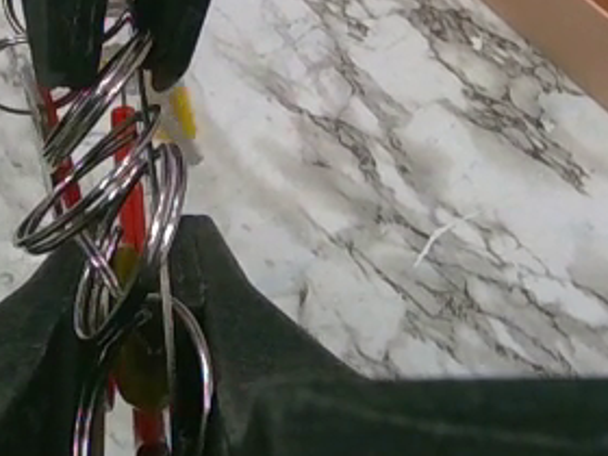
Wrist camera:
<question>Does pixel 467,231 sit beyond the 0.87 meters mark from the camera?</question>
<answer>no</answer>
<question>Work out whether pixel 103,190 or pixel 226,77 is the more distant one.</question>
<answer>pixel 226,77</answer>
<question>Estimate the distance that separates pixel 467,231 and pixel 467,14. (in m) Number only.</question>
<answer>0.129</answer>
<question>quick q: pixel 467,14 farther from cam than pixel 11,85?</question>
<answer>yes</answer>
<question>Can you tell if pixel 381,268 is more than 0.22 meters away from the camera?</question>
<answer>yes</answer>
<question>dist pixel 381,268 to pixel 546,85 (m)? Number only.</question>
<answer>0.134</answer>
